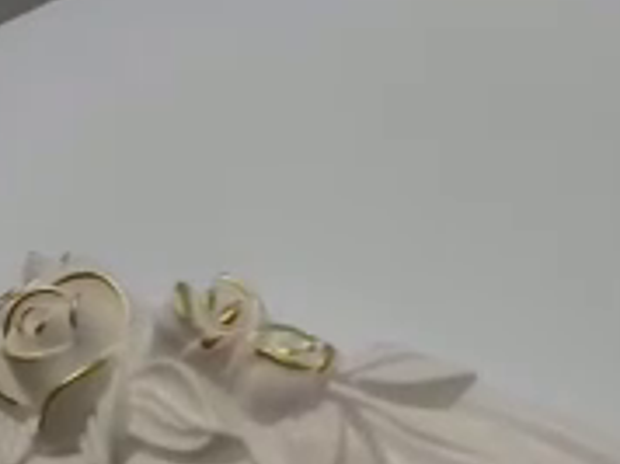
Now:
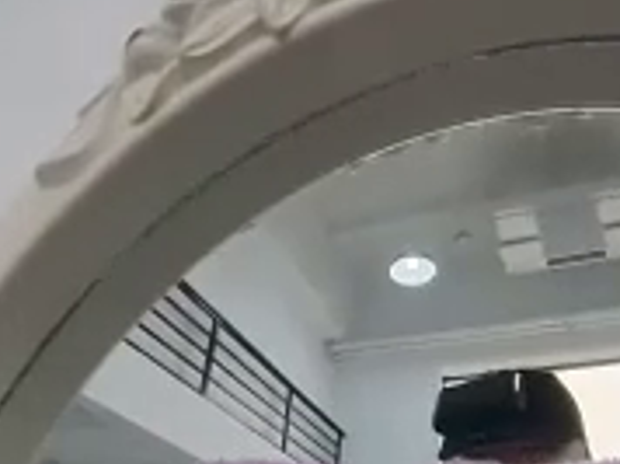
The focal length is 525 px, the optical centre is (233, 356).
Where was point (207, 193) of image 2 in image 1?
out of view
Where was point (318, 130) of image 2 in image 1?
out of view
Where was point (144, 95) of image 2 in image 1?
out of view
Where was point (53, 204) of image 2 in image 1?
out of view
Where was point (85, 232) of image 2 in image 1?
out of view
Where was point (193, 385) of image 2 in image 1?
out of view
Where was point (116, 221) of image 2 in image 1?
out of view
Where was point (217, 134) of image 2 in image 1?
out of view
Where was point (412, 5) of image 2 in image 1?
out of view
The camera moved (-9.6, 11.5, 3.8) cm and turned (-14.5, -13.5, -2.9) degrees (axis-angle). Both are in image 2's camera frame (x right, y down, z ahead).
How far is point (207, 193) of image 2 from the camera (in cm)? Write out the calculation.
In image 1: out of view, so can't triangulate
Depth ~ 20.3 cm
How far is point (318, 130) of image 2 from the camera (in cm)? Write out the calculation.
In image 1: out of view, so can't triangulate
Depth ~ 19.0 cm
